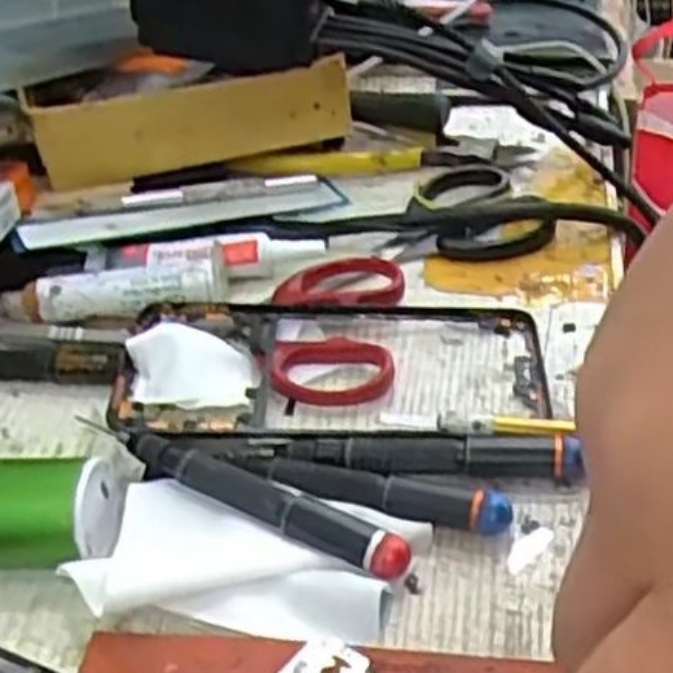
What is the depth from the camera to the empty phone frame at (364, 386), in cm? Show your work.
Edge pixels: (118, 369), (546, 369)
True size parallel to the image plane ≈ 16.1 cm
Size in the image = 546 − 118 = 428 px
Focal length ≈ 1000 px
Depth = focal length × true size ÷ size in the image = 1000 × 16.1 ÷ 428 = 37.6 cm
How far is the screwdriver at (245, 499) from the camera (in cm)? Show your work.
Edge pixels: (112, 434), (410, 566)
True size parallel to the image plane ≈ 10.6 cm
Size in the image = √((410 − 112)² + (566 − 434)²) = 326 px
Depth = focal length × true size ÷ size in the image = 1000 × 10.6 ÷ 326 = 32.5 cm
